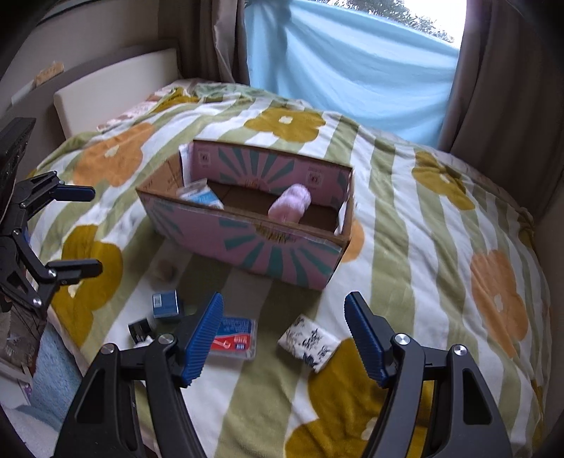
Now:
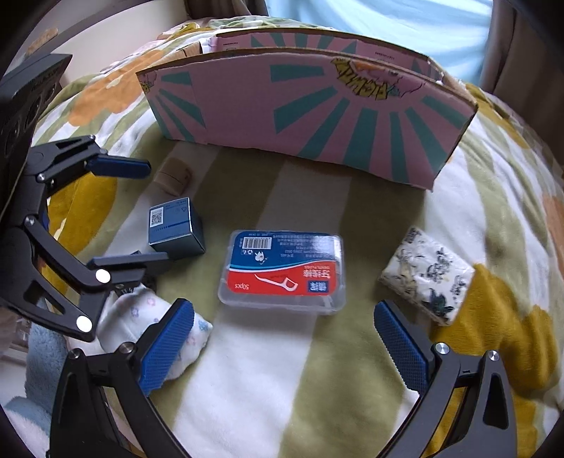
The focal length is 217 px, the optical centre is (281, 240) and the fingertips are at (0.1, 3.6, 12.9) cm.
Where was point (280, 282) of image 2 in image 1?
[221, 343]
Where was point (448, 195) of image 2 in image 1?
[342, 288]
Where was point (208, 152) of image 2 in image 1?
[185, 253]
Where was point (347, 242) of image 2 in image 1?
[263, 321]
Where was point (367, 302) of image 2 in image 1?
[271, 355]
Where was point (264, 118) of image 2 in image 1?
[218, 243]
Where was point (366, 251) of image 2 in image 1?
[273, 327]
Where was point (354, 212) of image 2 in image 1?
[270, 304]
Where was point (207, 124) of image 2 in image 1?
[184, 236]
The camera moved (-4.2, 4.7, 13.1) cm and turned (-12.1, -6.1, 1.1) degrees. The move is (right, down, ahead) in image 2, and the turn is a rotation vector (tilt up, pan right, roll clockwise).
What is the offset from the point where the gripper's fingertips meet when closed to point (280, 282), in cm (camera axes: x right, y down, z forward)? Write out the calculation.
In image 1: (221, 343)
Lens distortion: too large to triangulate
Estimated depth ≈ 12.6 cm
Right of the camera = (x − centre x) × depth ÷ focal length = (280 − 281) × 12.6 ÷ 217 = -0.1 cm
Down from the camera = (y − centre y) × depth ÷ focal length = (282 − 240) × 12.6 ÷ 217 = 2.4 cm
From the fingertips = (right, down, depth) − fingertips = (-0.1, 2.4, 12.6) − (0.1, 3.6, 12.9) = (-0.2, -1.2, -0.3) cm
Between the fingers? maybe
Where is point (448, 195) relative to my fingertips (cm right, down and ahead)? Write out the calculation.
In image 1: (342, 288)
Lens distortion: too large to triangulate
Estimated depth ≈ 15.8 cm
Right of the camera ≈ 15.9 cm
Down from the camera ≈ -4.3 cm
From the fingertips = (right, down, depth) − fingertips = (15.9, -4.3, 15.8) − (0.1, 3.6, 12.9) = (15.8, -7.9, 2.9) cm
Between the fingers? no
